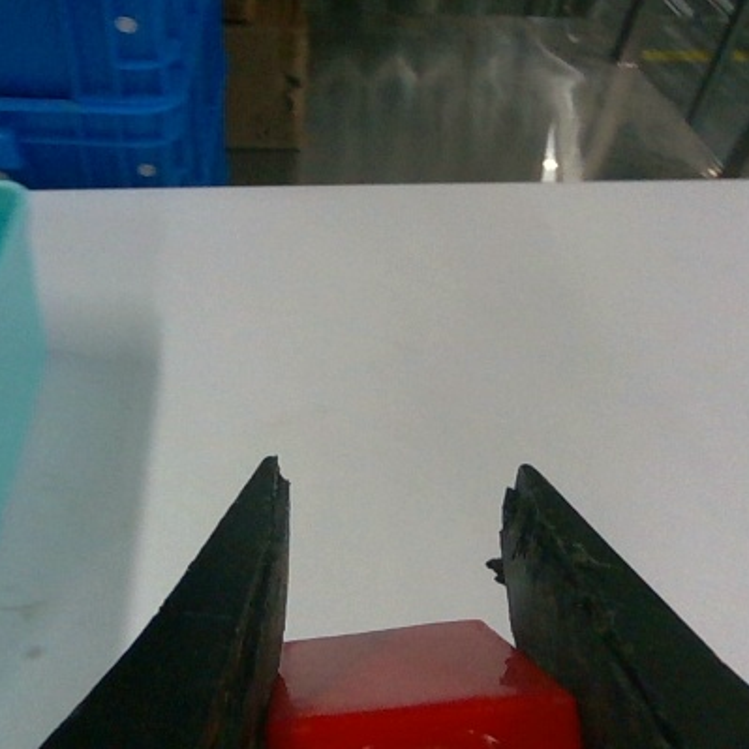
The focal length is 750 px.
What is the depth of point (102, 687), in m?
0.064
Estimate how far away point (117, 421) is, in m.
0.379
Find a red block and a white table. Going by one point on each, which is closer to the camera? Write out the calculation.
Red block: at (425, 689), depth ≈ 7.6 cm
White table: at (502, 320), depth ≈ 45.1 cm
Compare the depths: 7.6 < 45.1
Closer to the camera: red block
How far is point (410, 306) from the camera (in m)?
0.454
